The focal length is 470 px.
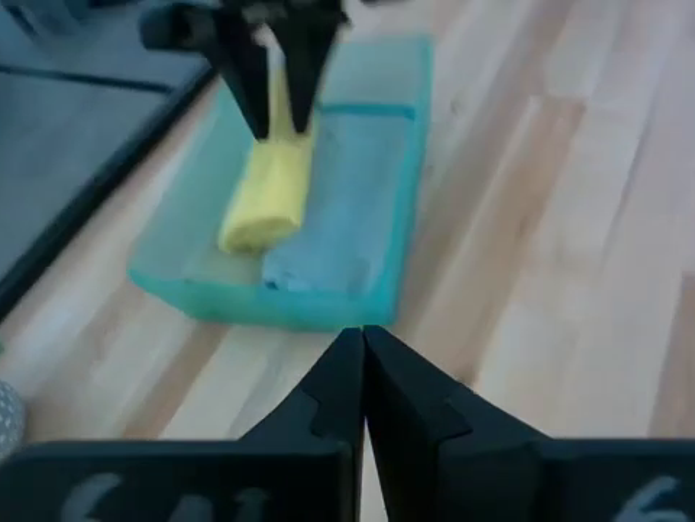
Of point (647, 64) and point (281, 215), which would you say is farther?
point (647, 64)

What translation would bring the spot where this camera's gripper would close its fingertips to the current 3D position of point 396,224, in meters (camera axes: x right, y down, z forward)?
(0.030, -0.045, 0.212)

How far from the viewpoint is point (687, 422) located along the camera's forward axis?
0.250 meters

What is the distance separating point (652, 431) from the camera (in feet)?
0.825

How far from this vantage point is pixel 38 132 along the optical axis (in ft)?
7.751

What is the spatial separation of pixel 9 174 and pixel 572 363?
2.682 meters

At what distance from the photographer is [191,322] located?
1.182 feet

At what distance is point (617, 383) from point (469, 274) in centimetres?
10.7

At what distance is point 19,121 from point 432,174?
291.4 centimetres

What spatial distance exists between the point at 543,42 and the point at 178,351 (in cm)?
42.6

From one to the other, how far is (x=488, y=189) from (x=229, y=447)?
0.359 m

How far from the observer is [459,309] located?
0.316 metres

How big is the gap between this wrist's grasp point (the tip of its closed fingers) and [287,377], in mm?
218

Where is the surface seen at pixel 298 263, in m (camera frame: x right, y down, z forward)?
(-0.033, 0.001, 0.315)

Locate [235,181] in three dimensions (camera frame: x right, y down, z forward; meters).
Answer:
(-0.097, -0.068, 0.399)

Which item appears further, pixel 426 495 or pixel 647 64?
pixel 647 64

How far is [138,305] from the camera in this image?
0.384 m

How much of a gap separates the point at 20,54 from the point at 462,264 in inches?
148.51

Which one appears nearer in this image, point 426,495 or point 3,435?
point 426,495

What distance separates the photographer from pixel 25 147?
2.314 m

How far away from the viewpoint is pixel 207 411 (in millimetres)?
315

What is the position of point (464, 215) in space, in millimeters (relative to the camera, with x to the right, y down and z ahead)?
(86, -34, 358)

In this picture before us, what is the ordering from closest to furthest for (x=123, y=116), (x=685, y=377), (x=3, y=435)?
(x=685, y=377)
(x=3, y=435)
(x=123, y=116)

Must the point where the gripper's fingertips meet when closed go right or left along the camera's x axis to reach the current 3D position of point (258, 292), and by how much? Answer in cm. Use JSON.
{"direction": "left", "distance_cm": 5.8}

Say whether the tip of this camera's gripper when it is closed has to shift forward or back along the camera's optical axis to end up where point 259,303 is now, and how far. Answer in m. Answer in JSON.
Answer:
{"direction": "forward", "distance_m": 0.188}

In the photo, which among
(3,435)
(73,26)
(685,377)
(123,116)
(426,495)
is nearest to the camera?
(426,495)

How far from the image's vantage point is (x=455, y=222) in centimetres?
35.6
